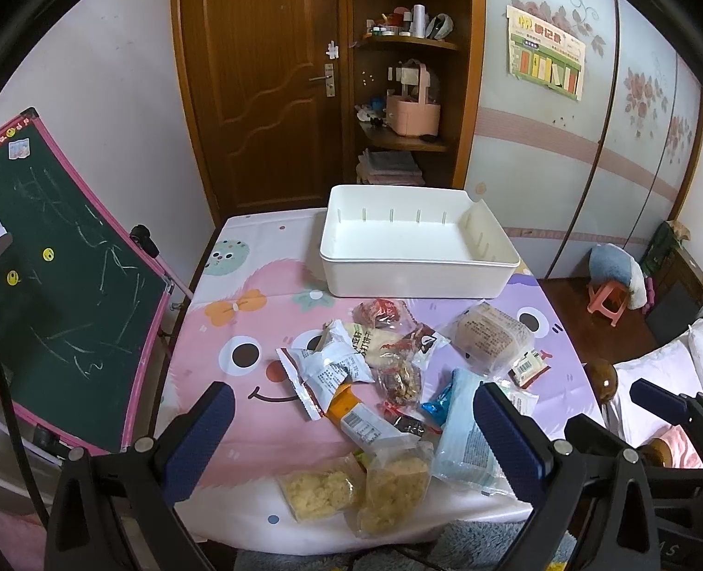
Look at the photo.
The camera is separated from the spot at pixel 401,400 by 0.32 m.
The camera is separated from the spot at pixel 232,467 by 0.27 m.
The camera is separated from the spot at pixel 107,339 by 0.43 m.
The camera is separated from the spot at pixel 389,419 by 0.30 m.
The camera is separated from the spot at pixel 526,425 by 0.07 m.
